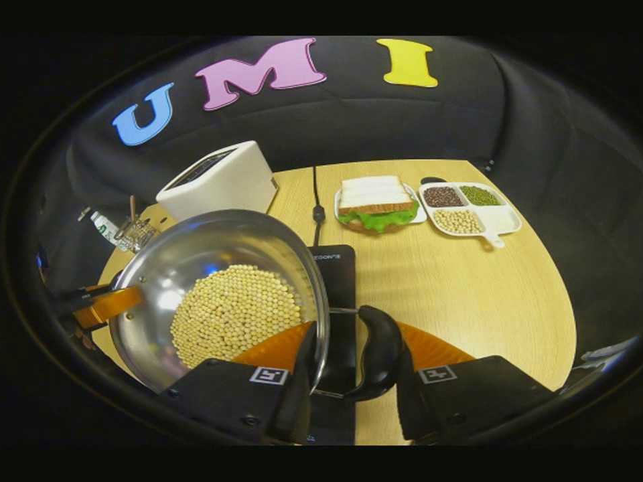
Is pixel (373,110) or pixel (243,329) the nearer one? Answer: Pixel (243,329)
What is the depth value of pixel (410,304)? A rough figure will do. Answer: Roughly 7 inches
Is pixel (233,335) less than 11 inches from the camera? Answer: Yes
